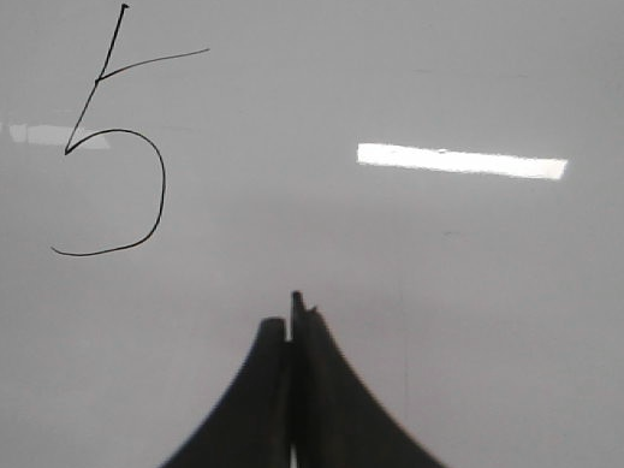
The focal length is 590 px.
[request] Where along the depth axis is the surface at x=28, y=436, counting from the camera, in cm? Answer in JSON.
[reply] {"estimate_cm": 42.8}
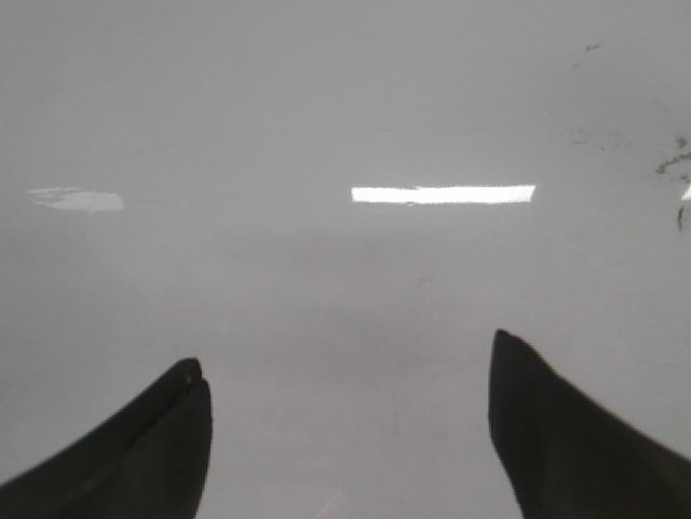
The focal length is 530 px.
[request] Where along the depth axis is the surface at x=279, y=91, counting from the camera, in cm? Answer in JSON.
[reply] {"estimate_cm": 35.8}
